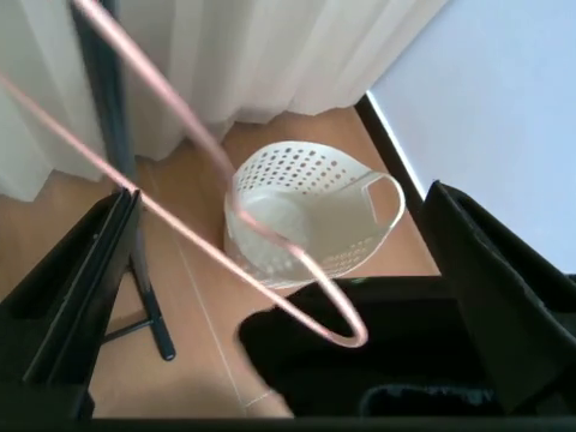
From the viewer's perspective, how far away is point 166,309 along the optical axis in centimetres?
112.2

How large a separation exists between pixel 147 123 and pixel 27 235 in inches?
18.90

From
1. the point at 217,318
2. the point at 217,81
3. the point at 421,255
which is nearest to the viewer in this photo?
the point at 217,81

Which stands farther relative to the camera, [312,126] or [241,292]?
[312,126]

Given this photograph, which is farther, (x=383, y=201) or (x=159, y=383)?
(x=383, y=201)

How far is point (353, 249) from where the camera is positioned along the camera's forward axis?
1.117 m

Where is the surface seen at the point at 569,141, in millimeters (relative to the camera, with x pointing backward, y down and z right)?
(-979, -176, 656)

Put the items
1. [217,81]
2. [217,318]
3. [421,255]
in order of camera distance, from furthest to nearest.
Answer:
1. [421,255]
2. [217,318]
3. [217,81]

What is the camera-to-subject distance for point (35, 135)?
911 millimetres

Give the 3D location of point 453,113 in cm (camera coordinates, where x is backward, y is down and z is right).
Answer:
(-121.8, -30.6, 48.7)

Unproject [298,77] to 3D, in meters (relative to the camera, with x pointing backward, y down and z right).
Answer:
(-1.180, -0.414, 0.027)

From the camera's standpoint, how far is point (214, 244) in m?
1.225

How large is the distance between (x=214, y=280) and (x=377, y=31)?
2.796 feet

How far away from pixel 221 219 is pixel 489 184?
2.644 feet

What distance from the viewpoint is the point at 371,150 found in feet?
5.045

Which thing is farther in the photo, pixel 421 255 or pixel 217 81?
pixel 421 255

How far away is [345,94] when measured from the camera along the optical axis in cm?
142.1

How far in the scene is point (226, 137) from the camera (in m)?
1.346

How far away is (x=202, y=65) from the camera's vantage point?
0.925 meters

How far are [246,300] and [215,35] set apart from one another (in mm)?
748

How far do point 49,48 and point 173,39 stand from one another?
0.225 meters

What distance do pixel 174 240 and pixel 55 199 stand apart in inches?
14.65

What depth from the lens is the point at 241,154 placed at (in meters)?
1.358
